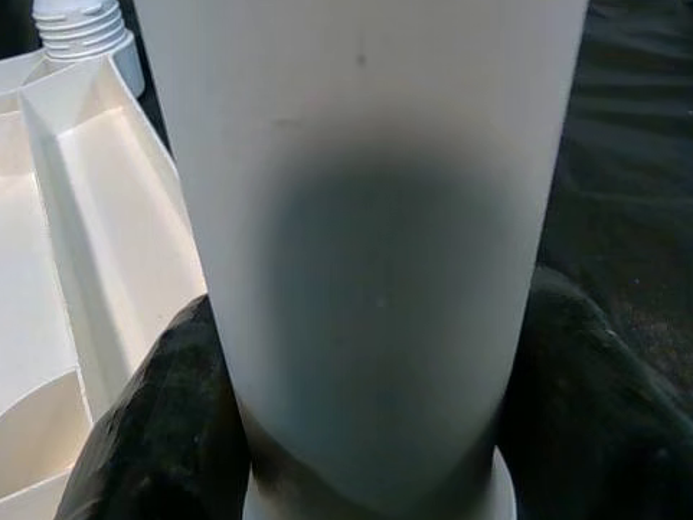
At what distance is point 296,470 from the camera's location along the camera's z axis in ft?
0.219

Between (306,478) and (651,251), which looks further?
(651,251)

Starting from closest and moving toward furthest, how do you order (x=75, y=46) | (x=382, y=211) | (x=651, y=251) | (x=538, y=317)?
(x=382, y=211) < (x=538, y=317) < (x=651, y=251) < (x=75, y=46)

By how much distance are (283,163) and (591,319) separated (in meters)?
0.043

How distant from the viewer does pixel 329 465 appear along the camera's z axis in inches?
2.55

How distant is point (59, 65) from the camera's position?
33.5 cm

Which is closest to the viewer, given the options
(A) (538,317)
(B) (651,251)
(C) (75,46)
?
(A) (538,317)

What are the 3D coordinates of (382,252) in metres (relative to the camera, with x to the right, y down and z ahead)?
(0.003, -0.001, 0.053)

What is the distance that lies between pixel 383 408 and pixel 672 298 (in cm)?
17.9

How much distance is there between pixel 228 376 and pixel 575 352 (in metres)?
0.039

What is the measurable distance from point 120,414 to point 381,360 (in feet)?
0.096

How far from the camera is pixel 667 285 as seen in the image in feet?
0.687

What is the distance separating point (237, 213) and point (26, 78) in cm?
40.8

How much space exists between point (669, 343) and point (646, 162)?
0.120 m

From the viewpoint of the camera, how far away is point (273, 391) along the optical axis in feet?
0.201

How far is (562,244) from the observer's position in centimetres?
22.7

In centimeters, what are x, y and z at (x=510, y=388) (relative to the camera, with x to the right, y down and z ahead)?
(2.0, 1.6, 7.3)

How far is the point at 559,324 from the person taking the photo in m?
0.070

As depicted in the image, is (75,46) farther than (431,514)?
Yes

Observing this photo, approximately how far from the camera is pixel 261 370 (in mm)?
61

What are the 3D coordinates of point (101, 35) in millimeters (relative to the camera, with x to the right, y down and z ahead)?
(-151, -139, 342)

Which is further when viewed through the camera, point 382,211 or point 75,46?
point 75,46

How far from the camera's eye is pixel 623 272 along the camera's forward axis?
215 millimetres
